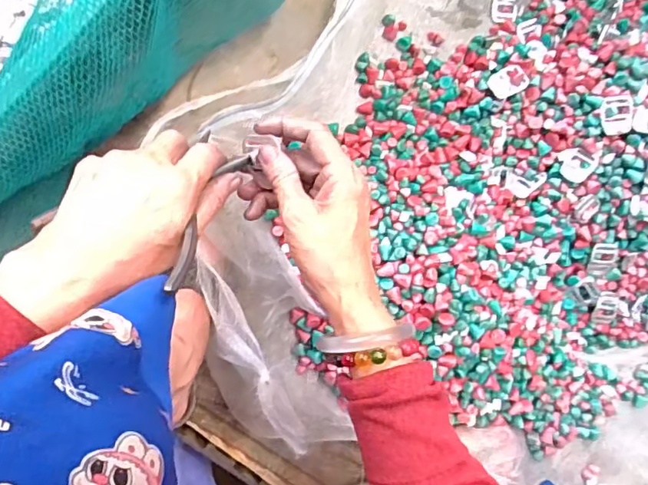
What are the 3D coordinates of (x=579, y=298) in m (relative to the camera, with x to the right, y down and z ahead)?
(0.285, 0.063, 0.584)

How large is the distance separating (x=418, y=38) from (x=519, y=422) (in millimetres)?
428

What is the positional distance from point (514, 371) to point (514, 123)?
265 mm

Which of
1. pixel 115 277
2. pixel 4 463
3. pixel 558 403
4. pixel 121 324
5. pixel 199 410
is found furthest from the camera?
pixel 558 403

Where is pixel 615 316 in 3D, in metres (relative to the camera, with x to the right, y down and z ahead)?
(0.334, 0.085, 0.599)

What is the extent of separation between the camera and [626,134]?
535mm

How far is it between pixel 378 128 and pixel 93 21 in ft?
0.957

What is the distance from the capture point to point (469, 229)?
54.4 cm

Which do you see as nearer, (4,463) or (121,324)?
(4,463)

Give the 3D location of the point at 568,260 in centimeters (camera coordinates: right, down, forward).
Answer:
(26.7, 2.0, 57.2)

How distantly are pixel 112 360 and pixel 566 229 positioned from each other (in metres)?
0.487

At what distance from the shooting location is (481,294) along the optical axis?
0.534 metres

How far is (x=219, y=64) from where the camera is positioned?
532 mm

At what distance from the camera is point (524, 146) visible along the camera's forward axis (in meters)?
0.565

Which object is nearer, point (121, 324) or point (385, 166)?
point (121, 324)

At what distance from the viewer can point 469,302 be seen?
52.4 centimetres

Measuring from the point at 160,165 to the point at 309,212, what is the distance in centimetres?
9.1

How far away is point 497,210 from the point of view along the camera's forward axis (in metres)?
0.562

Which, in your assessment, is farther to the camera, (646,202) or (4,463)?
(646,202)

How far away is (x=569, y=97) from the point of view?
1.797ft

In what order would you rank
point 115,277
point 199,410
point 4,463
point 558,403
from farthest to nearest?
1. point 558,403
2. point 199,410
3. point 115,277
4. point 4,463

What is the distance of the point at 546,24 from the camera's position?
57.2cm

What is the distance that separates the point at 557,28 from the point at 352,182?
1.286 feet
